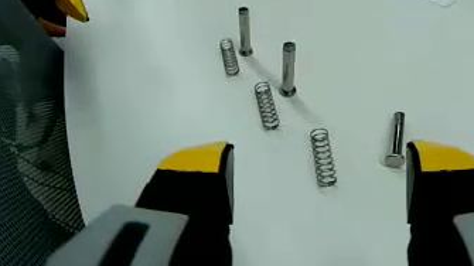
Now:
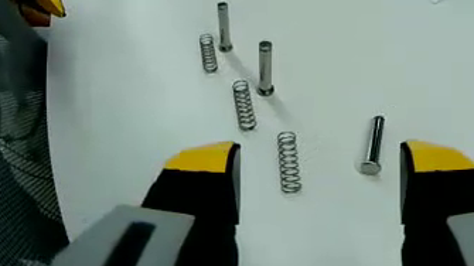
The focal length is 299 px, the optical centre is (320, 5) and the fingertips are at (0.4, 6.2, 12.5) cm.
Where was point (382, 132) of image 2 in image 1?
[403, 127]
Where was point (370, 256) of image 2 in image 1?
[381, 255]
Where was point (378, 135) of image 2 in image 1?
[400, 129]
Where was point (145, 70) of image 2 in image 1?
[165, 74]
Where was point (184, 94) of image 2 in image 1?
[205, 97]
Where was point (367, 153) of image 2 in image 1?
[390, 147]
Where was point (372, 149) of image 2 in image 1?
[395, 143]
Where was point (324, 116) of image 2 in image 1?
[346, 114]
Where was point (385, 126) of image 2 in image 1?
[405, 122]
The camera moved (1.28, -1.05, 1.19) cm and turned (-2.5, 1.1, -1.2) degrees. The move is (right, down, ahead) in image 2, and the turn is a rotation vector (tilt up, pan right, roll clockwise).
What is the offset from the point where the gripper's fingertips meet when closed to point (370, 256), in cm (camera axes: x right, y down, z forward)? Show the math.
Match in image 1: (381, 255)
Lens distortion: too large to triangulate
Depth ≈ 14.9 cm
Right of the camera ≈ 3.4 cm
Down from the camera ≈ 17.3 cm
From the fingertips = (right, down, depth) − fingertips = (3.4, 17.3, 14.9) − (0.4, 6.2, 12.5) = (3.0, 11.1, 2.4) cm
Between the fingers? no
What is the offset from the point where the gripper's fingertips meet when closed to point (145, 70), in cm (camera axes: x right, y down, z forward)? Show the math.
Match in image 1: (165, 74)
Lens distortion: too large to triangulate
Depth ≈ 27.7 cm
Right of the camera ≈ -19.0 cm
Down from the camera ≈ 7.0 cm
From the fingertips = (right, down, depth) − fingertips = (-19.0, 7.0, 27.7) − (0.4, 6.2, 12.5) = (-19.4, 0.8, 15.2) cm
Between the fingers? no
